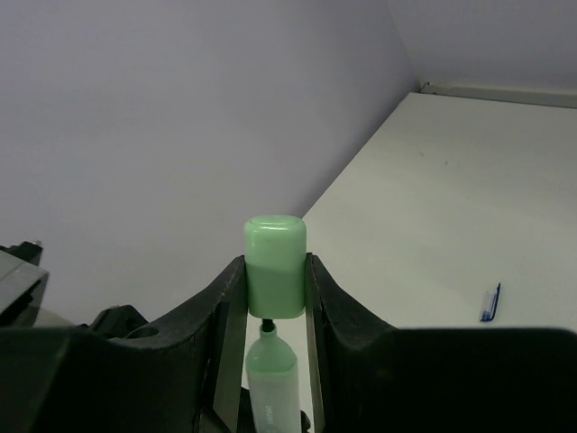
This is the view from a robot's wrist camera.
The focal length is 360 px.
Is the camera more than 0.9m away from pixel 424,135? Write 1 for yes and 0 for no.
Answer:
0
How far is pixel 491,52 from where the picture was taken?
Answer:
I'd estimate 56.2cm.
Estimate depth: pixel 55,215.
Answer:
I'd estimate 49.5cm.
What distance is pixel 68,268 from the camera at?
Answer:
Approximately 52.7cm.
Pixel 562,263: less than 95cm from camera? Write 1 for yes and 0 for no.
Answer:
1
